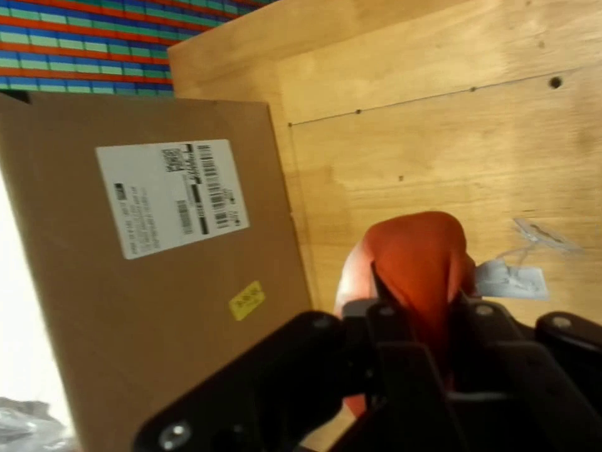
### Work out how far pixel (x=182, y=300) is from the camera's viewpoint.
The estimated depth of pixel (x=182, y=300) from the camera is 46.2 cm.

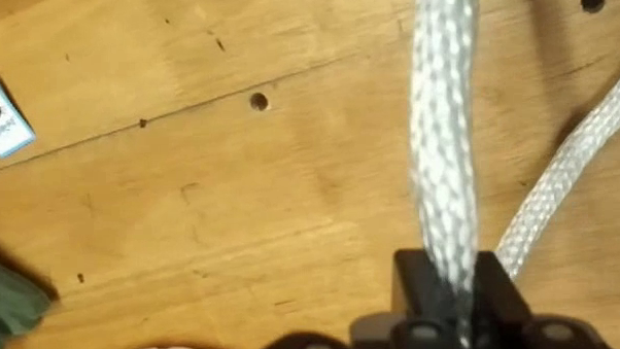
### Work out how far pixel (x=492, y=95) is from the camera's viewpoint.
The estimated depth of pixel (x=492, y=95) from the camera is 34.2 cm.

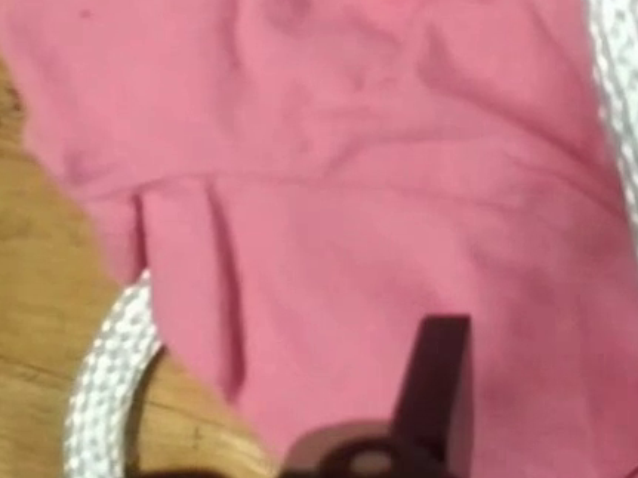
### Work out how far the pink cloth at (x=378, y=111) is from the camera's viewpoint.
The estimated depth of the pink cloth at (x=378, y=111) from the camera is 19.9 cm.

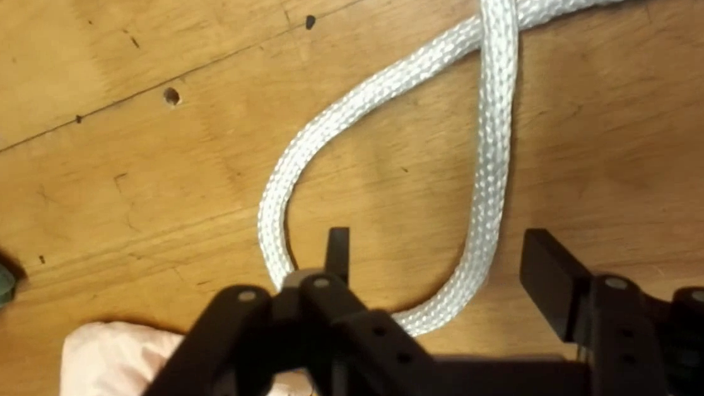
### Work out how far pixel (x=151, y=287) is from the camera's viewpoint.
The estimated depth of pixel (x=151, y=287) from the camera is 30.7 cm.

